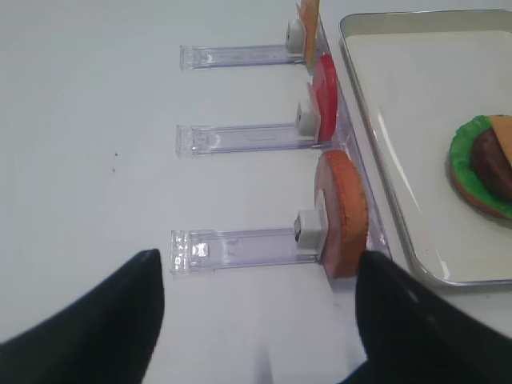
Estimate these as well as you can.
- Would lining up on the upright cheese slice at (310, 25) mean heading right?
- Yep.
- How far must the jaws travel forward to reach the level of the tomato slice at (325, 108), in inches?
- 10.5 inches.
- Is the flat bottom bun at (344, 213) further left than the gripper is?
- Nope.
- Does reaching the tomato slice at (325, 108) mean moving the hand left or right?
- Right.
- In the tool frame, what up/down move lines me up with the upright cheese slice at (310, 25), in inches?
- Up: 2.5 inches.
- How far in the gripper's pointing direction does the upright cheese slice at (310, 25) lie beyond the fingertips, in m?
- 0.371 meters.
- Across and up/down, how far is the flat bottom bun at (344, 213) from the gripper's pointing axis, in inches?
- Right: 2.2 inches and down: 1.8 inches.
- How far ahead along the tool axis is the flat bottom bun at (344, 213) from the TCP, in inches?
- 4.9 inches.
